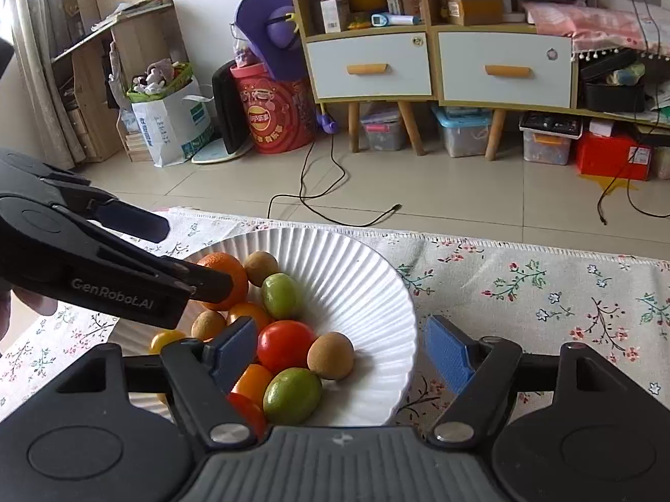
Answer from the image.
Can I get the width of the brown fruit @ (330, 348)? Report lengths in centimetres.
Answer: About 2.6 centimetres
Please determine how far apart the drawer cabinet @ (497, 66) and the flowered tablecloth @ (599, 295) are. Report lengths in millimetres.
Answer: About 818 millimetres
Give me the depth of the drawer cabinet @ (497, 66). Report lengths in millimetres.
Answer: About 856 millimetres
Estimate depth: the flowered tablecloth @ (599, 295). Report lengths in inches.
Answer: About 9.0 inches
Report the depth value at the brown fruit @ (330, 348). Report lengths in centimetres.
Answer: About 19.7 centimetres
